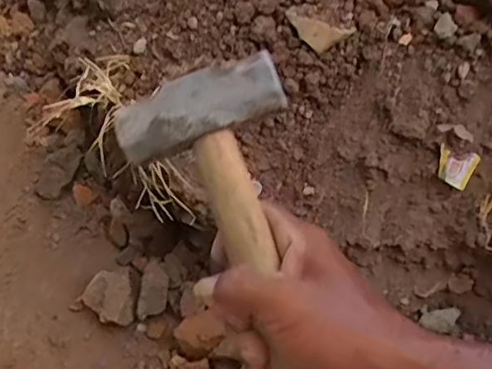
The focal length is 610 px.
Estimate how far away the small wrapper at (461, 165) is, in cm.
54.0
